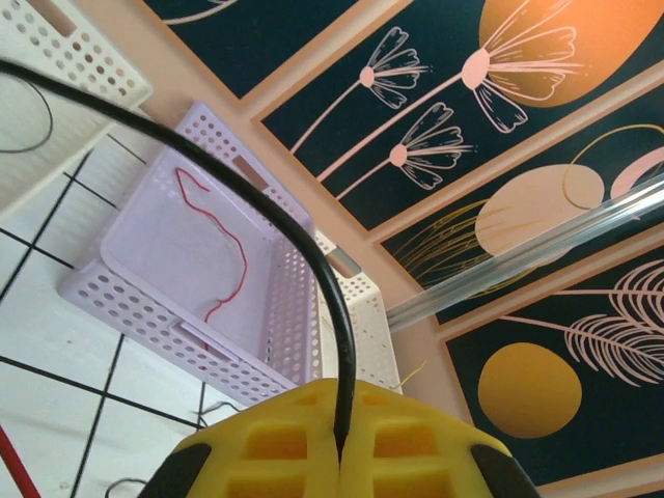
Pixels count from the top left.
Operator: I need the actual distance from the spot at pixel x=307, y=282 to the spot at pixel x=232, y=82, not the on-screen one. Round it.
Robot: 12 in
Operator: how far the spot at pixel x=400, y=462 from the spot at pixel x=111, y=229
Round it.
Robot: 13 in
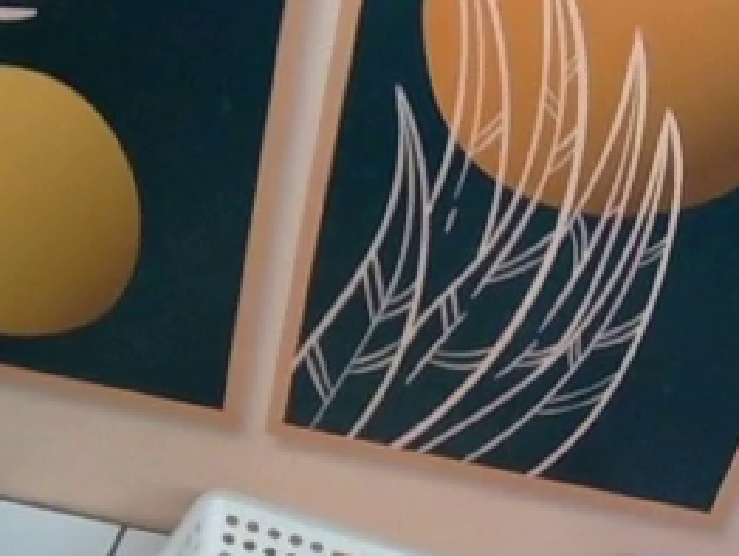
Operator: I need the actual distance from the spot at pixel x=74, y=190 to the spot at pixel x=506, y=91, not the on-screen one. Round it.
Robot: 11 in
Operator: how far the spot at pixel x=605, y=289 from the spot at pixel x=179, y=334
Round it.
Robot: 11 in
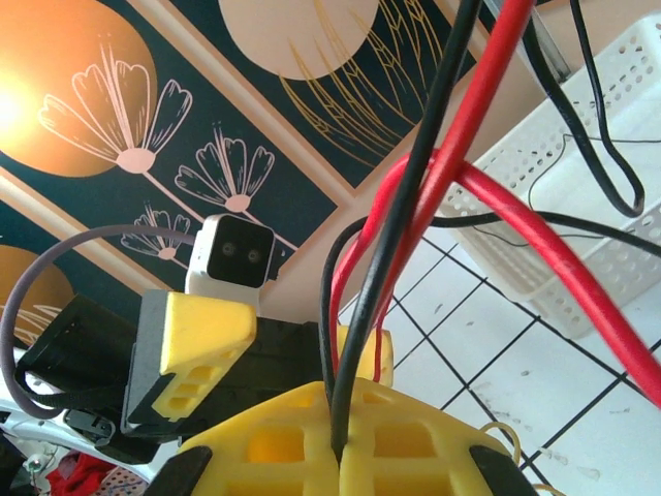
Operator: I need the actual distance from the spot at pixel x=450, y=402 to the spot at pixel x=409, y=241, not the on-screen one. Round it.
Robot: 16 in
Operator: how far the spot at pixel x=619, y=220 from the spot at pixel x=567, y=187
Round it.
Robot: 4 in
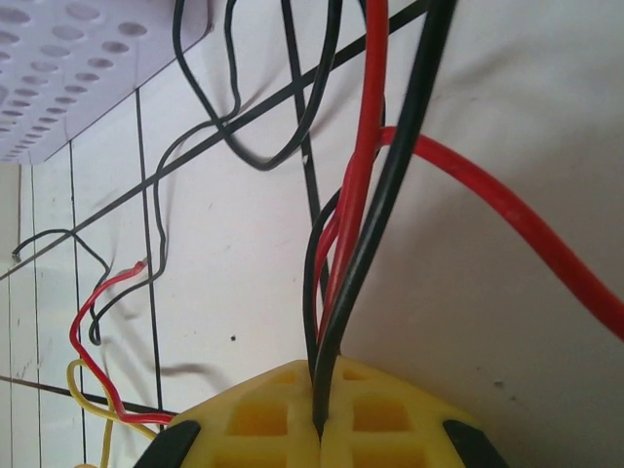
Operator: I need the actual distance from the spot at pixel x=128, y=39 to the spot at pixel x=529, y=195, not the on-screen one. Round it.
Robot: 5 in
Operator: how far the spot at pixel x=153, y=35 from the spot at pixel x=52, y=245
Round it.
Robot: 8 in
